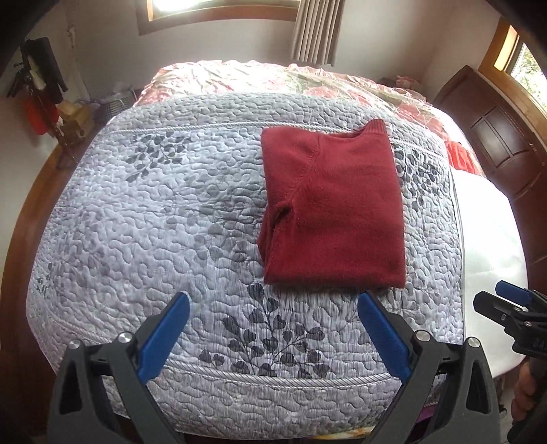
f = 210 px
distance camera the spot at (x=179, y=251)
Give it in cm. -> roughly 29.7 centimetres
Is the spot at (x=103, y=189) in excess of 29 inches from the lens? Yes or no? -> no
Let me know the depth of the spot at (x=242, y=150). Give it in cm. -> roughly 39.3 centimetres
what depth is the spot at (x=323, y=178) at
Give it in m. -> roughly 0.305 metres
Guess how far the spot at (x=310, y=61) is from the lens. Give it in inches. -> roughly 49.8 inches
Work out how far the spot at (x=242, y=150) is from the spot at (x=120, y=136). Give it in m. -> roughly 0.363 metres
